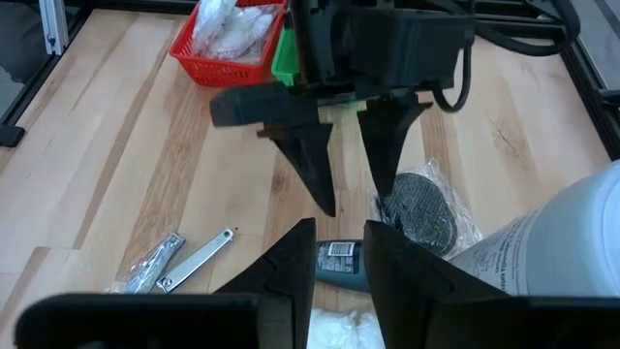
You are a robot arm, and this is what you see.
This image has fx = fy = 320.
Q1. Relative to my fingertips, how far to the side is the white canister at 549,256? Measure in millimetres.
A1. right by 76 millimetres

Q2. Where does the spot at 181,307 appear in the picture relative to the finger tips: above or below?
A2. below

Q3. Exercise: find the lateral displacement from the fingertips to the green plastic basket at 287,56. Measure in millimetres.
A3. left by 42 millimetres

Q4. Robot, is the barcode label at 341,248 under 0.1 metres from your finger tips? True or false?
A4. false

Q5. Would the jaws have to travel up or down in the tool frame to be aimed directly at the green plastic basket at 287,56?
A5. up

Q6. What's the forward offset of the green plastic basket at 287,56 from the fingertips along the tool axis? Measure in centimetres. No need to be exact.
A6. 34 centimetres

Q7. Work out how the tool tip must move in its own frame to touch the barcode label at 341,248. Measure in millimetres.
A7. right by 16 millimetres, down by 105 millimetres and forward by 147 millimetres

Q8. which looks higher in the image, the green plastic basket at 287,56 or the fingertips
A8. the green plastic basket at 287,56

